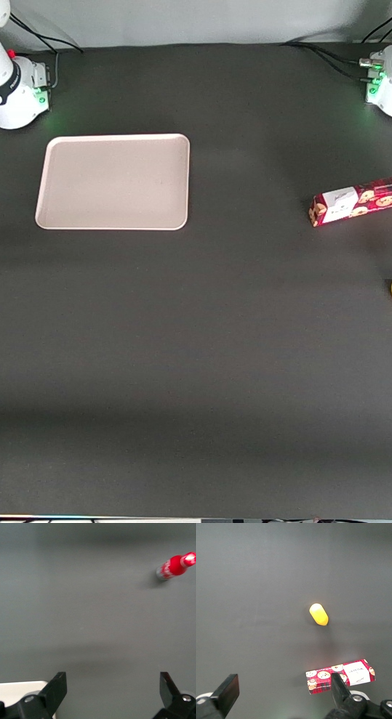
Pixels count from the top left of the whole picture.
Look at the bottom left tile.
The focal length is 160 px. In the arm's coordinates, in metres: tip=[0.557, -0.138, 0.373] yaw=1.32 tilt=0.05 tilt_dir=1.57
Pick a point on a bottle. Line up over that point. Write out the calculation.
Bottle: pixel (177, 565)
Where the gripper would land: (113, 623)
Error right in the image ≈ 0.164 m
Error up in the image ≈ 0.157 m
Image right, in the arm's axes = (cos(yaw), sin(yaw)) = (cos(1.32), sin(1.32)) = (0.248, 0.969)
Image up, in the arm's axes = (-sin(yaw), cos(yaw)) = (-0.969, 0.248)
Move = error right * image right + error up * image up = 0.164 * (0.248, 0.969) + 0.157 * (-0.969, 0.248) = (-0.111, 0.198) m
Target = tip + move = (0.557, -0.138) + (-0.111, 0.198) = (0.446, 0.060) m
Length of the move = sqrt((-0.111)^2 + 0.198^2) = 0.227 m
Lined up before moving (within 0.02 m)? 0.227 >= 0.02, so no
